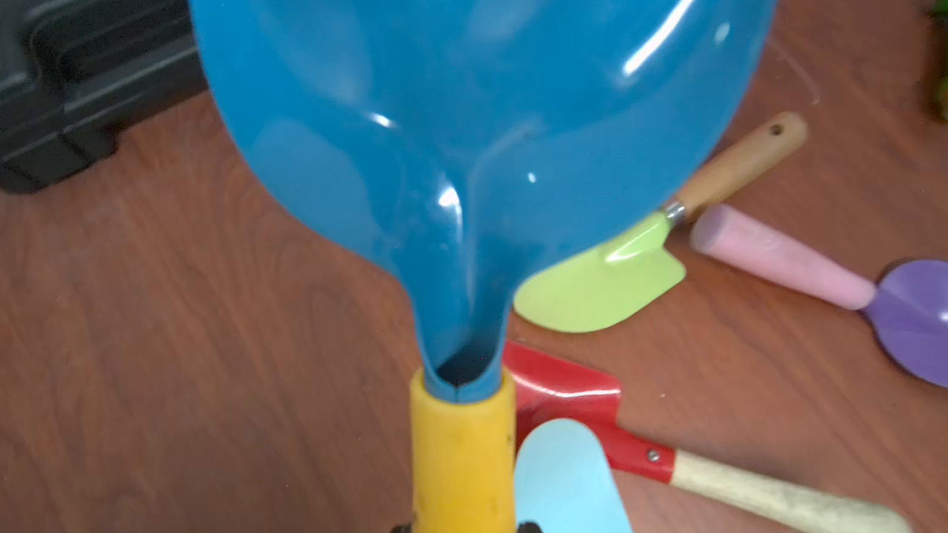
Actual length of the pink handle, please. Around 109 mm
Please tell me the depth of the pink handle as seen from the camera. Around 212 mm
